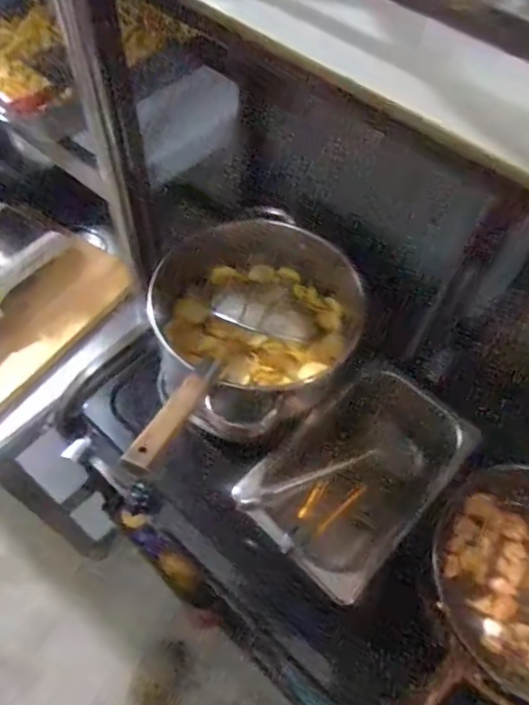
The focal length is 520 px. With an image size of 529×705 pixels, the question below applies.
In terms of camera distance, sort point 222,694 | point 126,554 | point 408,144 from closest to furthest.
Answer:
point 408,144
point 222,694
point 126,554

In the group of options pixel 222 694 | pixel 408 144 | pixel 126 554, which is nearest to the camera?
pixel 408 144

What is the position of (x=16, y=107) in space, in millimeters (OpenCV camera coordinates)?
(-288, -284, 608)

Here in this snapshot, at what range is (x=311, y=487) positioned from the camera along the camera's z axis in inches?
23.09

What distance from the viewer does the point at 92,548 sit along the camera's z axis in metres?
1.358

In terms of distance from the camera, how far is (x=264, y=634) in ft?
2.615

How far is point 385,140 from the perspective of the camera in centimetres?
76.1

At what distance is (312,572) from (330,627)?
33.2 centimetres

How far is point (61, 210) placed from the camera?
964 mm

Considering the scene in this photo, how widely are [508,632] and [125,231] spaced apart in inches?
25.72

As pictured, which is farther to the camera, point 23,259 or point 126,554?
point 126,554

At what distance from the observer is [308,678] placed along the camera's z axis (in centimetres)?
77.5

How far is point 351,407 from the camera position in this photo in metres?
0.679

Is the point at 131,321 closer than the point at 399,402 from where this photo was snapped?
No

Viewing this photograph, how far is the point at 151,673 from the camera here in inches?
48.15

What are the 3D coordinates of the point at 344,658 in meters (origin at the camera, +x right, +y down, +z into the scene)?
(0.118, 0.448, 0.769)

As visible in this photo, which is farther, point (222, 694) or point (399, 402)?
point (222, 694)

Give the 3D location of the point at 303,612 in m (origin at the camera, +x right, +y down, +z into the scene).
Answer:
(0.059, 0.397, 0.799)

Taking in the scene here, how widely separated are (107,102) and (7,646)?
52.47 inches

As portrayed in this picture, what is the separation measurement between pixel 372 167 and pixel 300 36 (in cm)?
24.1

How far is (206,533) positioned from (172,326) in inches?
12.85

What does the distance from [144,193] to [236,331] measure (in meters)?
0.210

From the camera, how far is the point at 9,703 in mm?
1244
